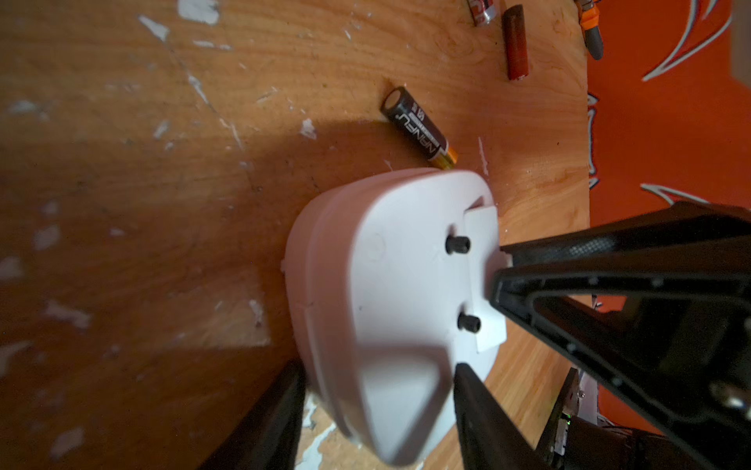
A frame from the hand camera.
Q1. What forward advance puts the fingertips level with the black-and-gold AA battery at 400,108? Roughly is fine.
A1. about 6 cm

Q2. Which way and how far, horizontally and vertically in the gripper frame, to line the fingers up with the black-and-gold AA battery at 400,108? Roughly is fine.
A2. right: 1 cm / up: 8 cm

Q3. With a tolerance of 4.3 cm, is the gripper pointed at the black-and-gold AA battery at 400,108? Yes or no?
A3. no

